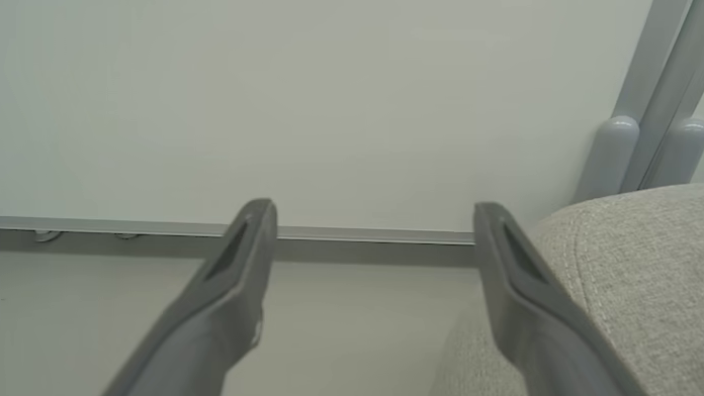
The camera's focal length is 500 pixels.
Prompt: how far is pixel 303,171 from pixel 187,171 in real life
I need it in mm.
Response: 123 millimeters

Prompt: Of the two, pixel 303,171 and pixel 344,64, which is closest to the camera?
Response: pixel 344,64

Prompt: Judge whether pixel 451,261 lies more than 1200 millimeters away from the camera.
Response: nope

